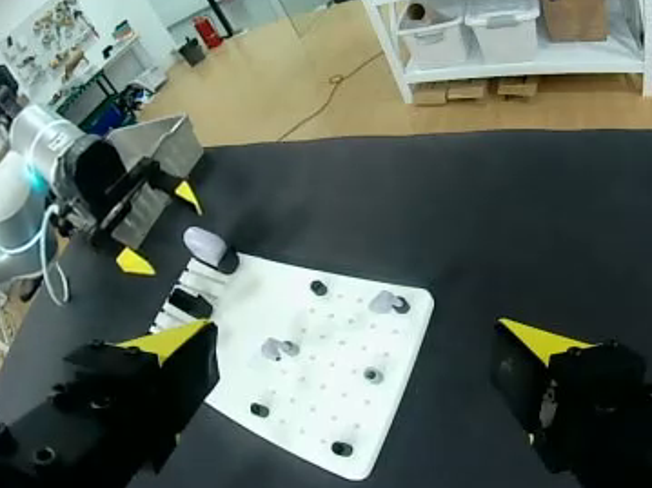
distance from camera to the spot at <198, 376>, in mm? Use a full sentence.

The spot at <198, 376> has a depth from the camera of 104 millimetres.

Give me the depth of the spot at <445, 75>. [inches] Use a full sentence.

In camera coordinates, the spot at <445, 75> has a depth of 59.3 inches.

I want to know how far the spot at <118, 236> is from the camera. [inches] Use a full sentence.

From the viewpoint of this photo, the spot at <118, 236> is 20.7 inches away.

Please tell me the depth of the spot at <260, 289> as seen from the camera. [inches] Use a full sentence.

The camera sees the spot at <260, 289> at a depth of 15.0 inches.

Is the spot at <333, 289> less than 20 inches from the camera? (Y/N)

Y

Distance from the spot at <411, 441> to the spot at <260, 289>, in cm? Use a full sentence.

Measured point to point, the spot at <260, 289> and the spot at <411, 441> are 20.7 centimetres apart.

